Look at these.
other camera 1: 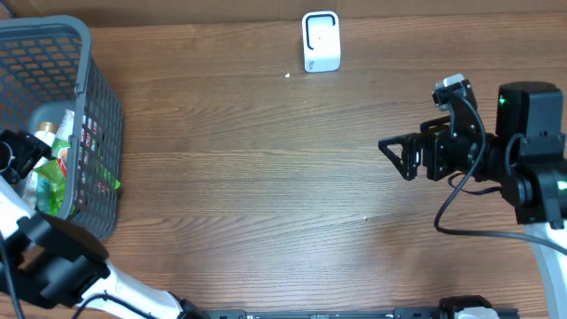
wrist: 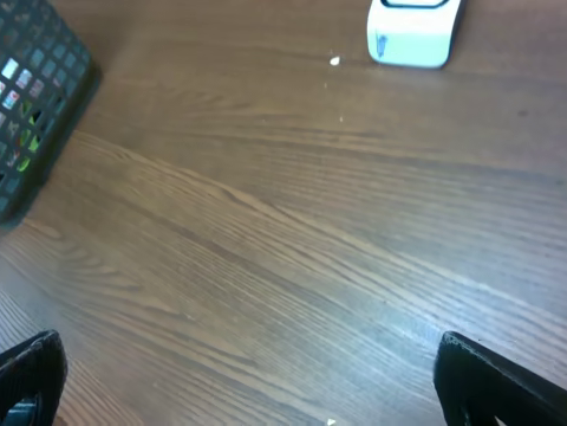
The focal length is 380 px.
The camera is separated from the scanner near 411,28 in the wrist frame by 420 millimeters.
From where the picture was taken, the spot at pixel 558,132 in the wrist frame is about 386 millimeters away.
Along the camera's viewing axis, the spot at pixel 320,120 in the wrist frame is 477 millimeters out.
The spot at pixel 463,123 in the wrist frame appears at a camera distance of 419 millimeters.
